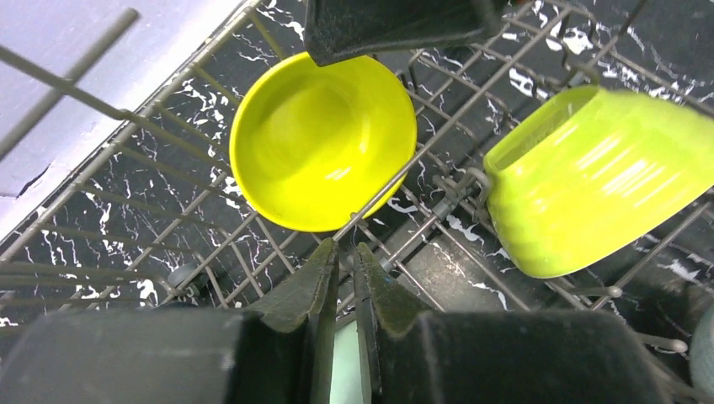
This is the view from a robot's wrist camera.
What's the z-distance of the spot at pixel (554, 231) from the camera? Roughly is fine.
around 152mm

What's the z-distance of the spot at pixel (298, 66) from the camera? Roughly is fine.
around 189mm

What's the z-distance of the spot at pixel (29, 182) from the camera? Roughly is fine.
around 411mm

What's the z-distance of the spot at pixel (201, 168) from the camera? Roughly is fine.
around 366mm

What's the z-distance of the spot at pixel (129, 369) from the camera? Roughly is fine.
around 30mm

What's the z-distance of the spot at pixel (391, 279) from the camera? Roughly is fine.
around 102mm

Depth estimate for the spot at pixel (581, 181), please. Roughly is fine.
around 146mm

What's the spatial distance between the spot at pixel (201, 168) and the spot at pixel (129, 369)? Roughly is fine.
around 364mm

